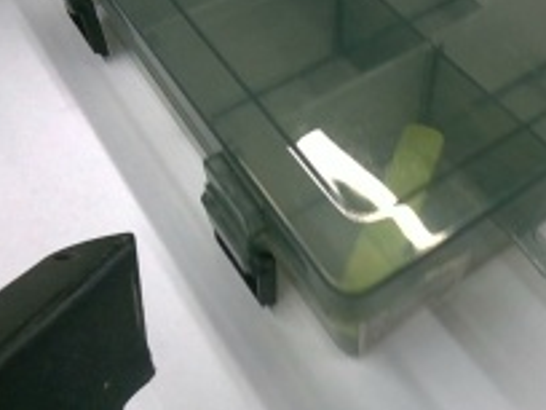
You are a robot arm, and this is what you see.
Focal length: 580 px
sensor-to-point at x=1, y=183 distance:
20 cm
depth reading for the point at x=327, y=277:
12 cm
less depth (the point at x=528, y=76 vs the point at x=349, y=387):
the point at x=349, y=387
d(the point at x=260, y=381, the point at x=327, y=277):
5 cm
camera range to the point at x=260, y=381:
15 cm
